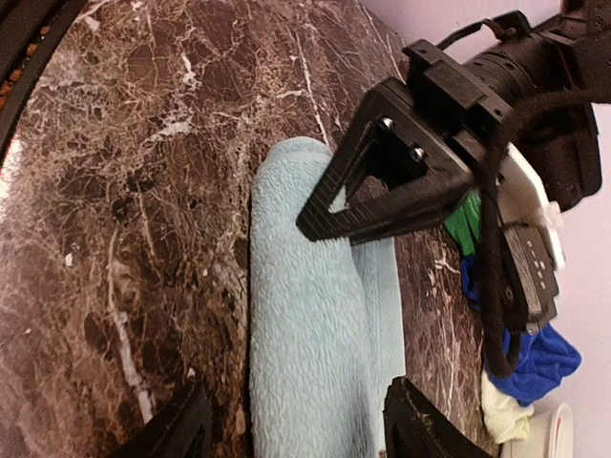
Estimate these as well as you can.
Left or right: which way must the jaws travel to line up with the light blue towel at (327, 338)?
right
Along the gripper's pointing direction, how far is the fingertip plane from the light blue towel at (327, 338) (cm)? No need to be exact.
3cm
